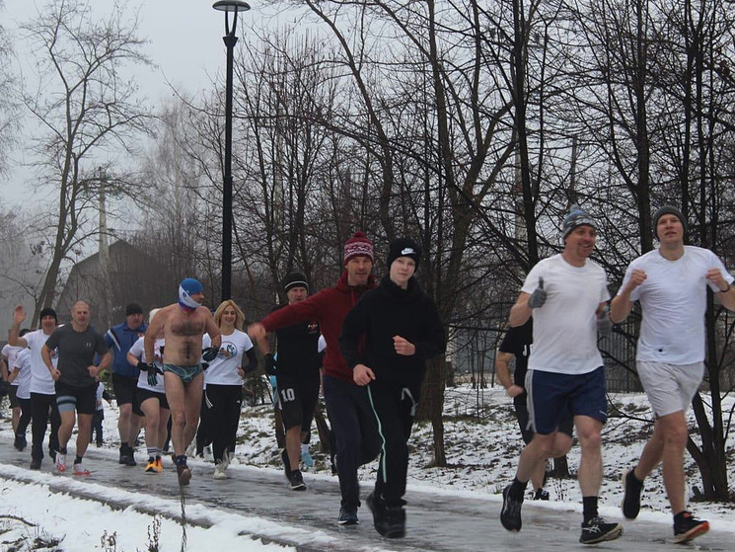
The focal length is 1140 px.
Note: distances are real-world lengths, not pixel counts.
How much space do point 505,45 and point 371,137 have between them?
80.0 inches

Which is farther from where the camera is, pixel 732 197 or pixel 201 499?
pixel 732 197

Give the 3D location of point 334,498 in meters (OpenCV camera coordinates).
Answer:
(-0.30, 2.01, 10.34)

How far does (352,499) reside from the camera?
318 inches

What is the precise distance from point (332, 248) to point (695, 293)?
11780 millimetres

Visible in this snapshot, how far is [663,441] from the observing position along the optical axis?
7230 mm

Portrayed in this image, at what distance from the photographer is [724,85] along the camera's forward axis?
41.5 ft

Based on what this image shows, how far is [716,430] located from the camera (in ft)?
41.9

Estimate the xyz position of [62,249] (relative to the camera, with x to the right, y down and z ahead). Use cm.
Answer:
(-1107, -97, 4141)

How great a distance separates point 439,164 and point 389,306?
6.43 metres

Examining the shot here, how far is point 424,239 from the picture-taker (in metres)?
16.3

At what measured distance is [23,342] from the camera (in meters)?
16.3

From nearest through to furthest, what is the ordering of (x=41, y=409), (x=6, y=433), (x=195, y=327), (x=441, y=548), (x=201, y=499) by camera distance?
(x=441, y=548)
(x=201, y=499)
(x=195, y=327)
(x=41, y=409)
(x=6, y=433)

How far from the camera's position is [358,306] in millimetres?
7738

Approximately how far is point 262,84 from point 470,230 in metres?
4.92

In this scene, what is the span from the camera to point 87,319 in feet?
46.5

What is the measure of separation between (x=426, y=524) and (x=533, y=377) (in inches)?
64.7

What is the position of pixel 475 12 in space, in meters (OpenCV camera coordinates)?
(1.34, -3.28, 14.21)

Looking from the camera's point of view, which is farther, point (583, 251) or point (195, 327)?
point (195, 327)

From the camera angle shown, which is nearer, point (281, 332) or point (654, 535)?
point (654, 535)

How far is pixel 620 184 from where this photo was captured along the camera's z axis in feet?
45.2

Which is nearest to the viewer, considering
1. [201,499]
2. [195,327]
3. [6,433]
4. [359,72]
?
[201,499]

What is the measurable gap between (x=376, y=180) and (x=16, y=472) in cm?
710
